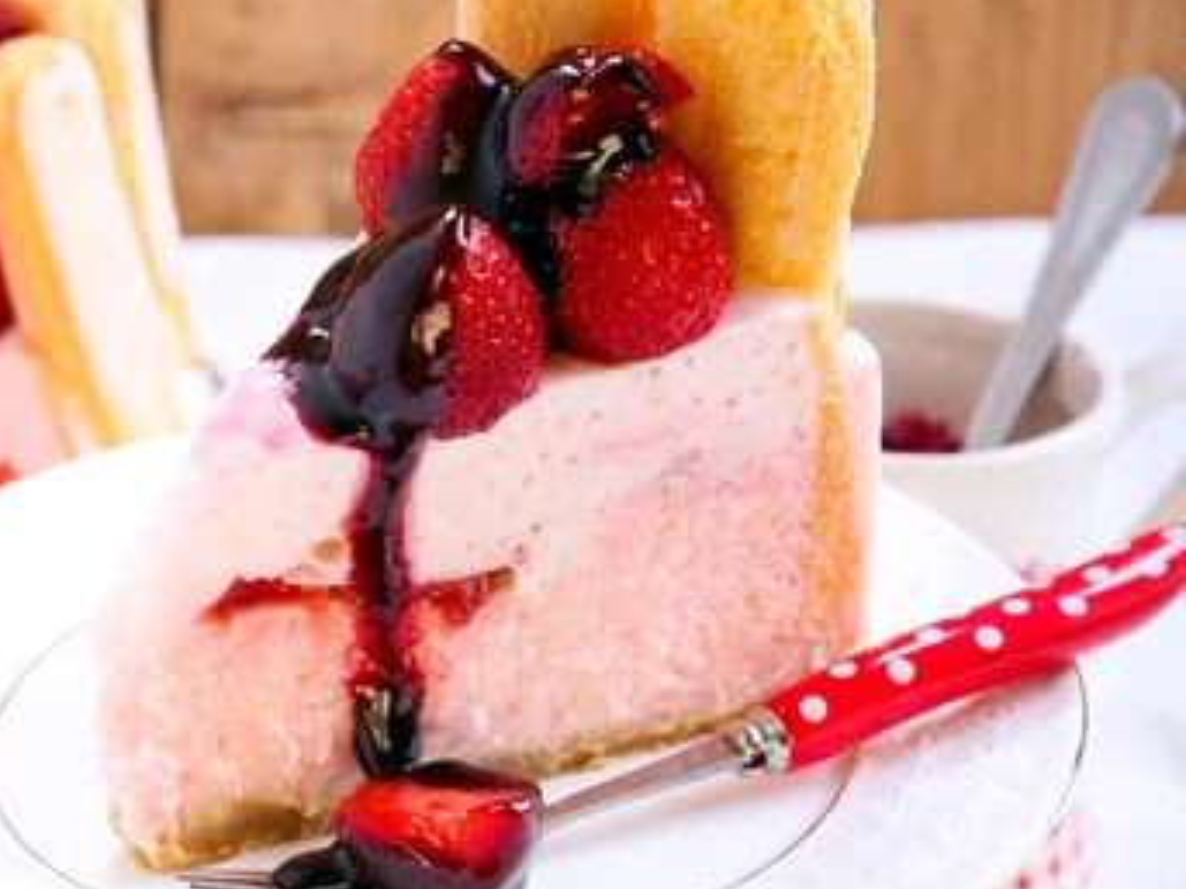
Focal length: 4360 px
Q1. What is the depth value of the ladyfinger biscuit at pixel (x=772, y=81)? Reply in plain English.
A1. Looking through the camera, the ladyfinger biscuit at pixel (x=772, y=81) is about 57.9 centimeters away.

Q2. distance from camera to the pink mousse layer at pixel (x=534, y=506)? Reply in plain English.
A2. From where the picture was taken, the pink mousse layer at pixel (x=534, y=506) is about 58.5 centimeters away.

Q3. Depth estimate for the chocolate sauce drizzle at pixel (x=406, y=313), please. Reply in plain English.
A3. The range from the camera to the chocolate sauce drizzle at pixel (x=406, y=313) is 54.9 centimeters.

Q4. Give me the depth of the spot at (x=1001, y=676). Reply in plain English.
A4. The camera is separated from the spot at (x=1001, y=676) by 59.3 centimeters.

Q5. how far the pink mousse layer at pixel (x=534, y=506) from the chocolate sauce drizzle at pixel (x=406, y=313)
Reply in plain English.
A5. The pink mousse layer at pixel (x=534, y=506) and the chocolate sauce drizzle at pixel (x=406, y=313) are 4.6 centimeters apart.

